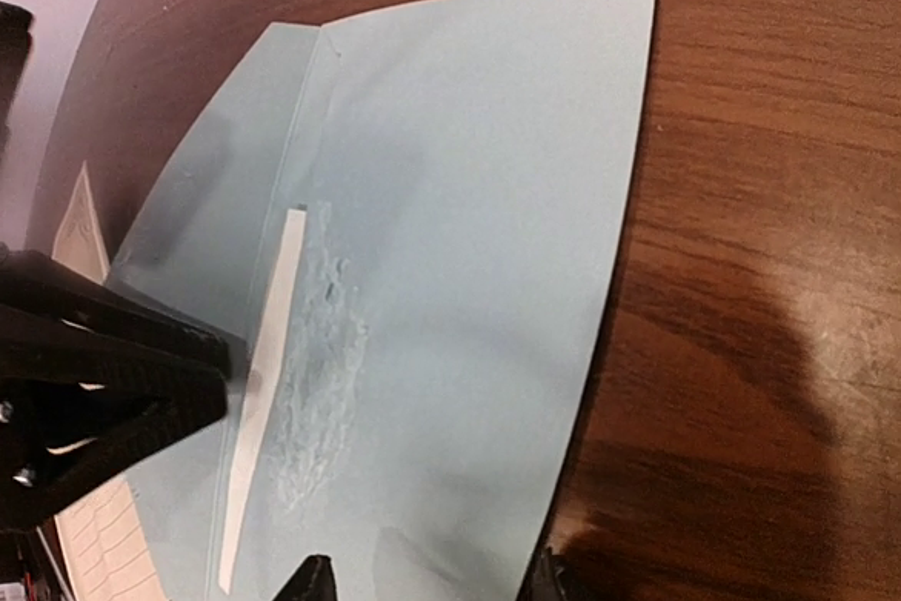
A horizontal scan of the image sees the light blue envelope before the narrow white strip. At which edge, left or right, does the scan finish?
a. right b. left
b. left

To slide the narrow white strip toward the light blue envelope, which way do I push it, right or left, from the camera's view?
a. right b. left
a. right

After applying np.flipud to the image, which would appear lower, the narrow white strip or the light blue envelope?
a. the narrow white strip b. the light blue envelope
b. the light blue envelope

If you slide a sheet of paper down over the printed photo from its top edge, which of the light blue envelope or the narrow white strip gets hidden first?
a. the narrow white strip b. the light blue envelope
b. the light blue envelope

